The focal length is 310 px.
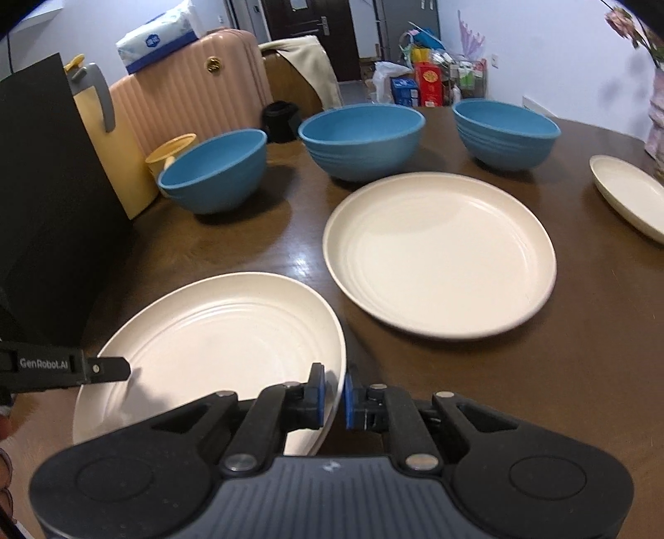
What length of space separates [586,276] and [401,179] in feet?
0.71

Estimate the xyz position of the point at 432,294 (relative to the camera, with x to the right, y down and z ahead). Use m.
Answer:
(0.077, -0.003, 0.234)

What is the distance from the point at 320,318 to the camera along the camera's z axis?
174 millimetres

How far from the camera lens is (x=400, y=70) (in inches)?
67.81

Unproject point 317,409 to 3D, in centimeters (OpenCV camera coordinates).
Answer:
(-0.6, 3.7, 9.7)

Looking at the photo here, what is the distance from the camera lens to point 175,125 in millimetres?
449

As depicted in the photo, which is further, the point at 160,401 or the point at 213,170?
the point at 213,170

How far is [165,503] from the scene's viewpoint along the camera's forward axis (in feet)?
0.13

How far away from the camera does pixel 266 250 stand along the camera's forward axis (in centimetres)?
30.9

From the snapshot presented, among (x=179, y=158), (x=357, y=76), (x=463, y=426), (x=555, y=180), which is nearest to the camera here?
(x=463, y=426)

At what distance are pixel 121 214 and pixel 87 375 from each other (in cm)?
36.3

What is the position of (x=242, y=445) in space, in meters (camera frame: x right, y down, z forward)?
(-0.021, 0.033, 0.062)

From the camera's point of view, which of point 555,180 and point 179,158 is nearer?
point 555,180

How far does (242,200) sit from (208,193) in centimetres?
5.3

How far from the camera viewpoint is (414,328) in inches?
7.60

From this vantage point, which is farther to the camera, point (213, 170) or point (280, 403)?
point (213, 170)

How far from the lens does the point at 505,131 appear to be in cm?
26.7

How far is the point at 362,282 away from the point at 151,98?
0.52 metres

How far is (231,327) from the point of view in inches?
7.99

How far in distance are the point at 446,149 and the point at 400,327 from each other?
335mm

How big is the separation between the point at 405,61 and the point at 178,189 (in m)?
2.70

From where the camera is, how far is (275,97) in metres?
0.65

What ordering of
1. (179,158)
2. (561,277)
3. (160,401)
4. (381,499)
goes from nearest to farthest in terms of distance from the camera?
(381,499)
(160,401)
(561,277)
(179,158)
